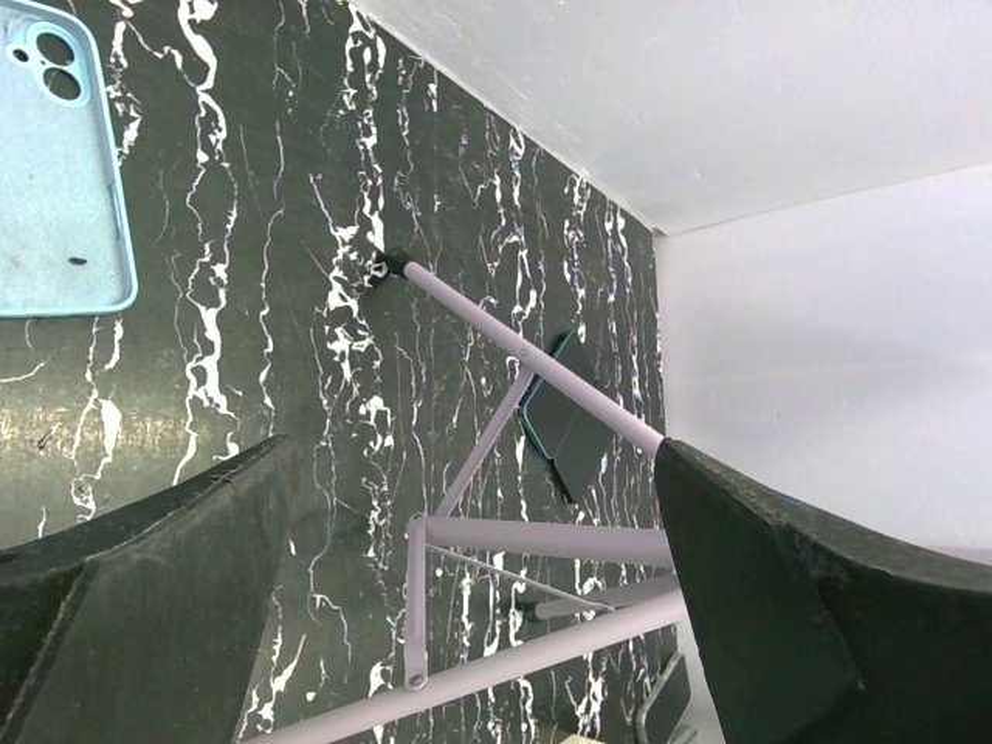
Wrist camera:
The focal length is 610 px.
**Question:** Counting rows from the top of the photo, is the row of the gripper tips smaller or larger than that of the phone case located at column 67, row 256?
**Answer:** Larger.

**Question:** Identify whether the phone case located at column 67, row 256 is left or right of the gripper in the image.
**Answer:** Left.

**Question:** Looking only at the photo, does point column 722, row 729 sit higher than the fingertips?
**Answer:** No.

